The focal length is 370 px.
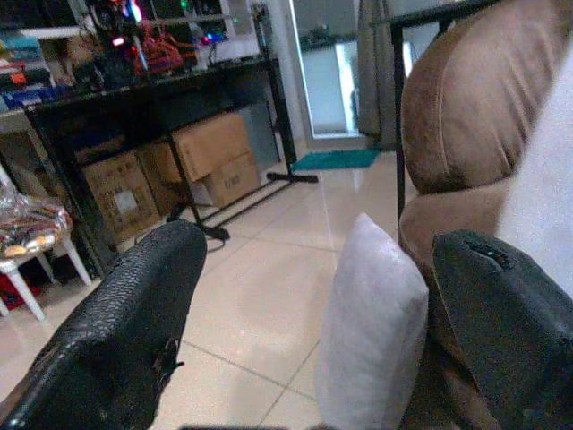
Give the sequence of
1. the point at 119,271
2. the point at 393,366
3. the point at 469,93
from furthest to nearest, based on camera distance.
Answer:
the point at 469,93
the point at 393,366
the point at 119,271

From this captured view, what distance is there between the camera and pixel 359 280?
1.871 feet

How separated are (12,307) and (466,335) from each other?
1725mm

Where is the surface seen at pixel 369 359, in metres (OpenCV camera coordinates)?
(0.118, 0.220, 0.554)

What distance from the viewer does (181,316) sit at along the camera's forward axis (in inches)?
3.16

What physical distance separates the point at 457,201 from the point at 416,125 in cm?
15.9

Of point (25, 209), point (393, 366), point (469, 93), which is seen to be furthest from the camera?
point (25, 209)

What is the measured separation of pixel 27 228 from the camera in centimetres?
120.8

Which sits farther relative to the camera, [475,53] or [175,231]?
[475,53]

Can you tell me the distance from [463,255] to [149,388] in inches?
2.79

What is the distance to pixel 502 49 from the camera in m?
0.696

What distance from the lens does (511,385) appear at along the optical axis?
2.67 inches

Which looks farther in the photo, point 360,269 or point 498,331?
point 360,269

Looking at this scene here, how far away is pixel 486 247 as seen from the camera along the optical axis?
78 millimetres

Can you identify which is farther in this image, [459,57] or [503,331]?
[459,57]

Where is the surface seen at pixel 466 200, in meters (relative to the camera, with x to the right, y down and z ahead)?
(0.302, -0.025, 0.629)

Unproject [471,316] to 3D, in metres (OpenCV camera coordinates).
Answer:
(0.041, 0.023, 0.082)

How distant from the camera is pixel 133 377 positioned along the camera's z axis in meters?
0.063

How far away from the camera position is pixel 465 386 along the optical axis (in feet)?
1.972

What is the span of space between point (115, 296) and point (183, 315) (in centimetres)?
2.0

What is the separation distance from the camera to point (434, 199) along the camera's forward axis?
68.0cm

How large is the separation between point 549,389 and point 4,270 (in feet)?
4.867

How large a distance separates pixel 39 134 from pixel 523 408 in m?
1.450
